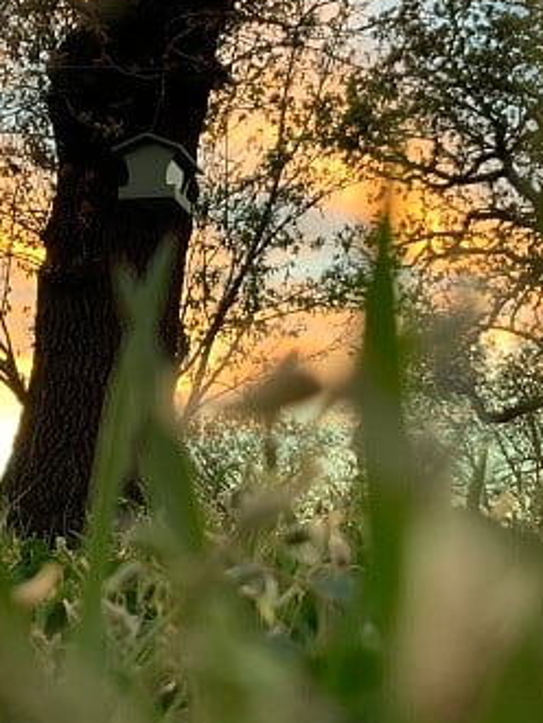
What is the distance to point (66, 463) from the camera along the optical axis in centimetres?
597

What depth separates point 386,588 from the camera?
0.94ft

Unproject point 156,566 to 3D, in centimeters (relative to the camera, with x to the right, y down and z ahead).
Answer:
(-9, 15, 113)

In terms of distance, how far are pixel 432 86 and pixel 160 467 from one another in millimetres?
7702

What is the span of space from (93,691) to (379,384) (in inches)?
3.7

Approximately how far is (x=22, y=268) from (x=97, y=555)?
22.6 feet

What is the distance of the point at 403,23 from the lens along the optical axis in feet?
25.6

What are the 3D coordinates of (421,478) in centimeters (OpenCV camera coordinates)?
(2, 2, 21)

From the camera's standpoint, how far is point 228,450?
627cm

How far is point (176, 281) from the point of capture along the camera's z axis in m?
6.21

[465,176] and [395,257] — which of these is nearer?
[395,257]

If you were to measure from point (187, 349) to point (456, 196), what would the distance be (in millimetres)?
2598

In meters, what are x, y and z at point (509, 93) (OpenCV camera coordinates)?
(1.21, -1.38, 7.76)

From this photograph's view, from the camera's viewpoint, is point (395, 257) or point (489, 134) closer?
point (395, 257)

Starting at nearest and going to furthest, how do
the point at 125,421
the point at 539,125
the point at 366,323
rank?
the point at 539,125
the point at 366,323
the point at 125,421

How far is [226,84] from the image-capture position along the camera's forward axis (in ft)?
21.9

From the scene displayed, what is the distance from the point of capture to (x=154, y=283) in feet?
1.25

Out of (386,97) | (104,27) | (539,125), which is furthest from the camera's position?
(386,97)

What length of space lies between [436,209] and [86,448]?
2512mm

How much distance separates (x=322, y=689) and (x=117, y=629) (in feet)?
1.35

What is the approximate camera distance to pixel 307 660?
41cm

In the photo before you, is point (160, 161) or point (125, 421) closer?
point (125, 421)

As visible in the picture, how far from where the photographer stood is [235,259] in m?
7.73
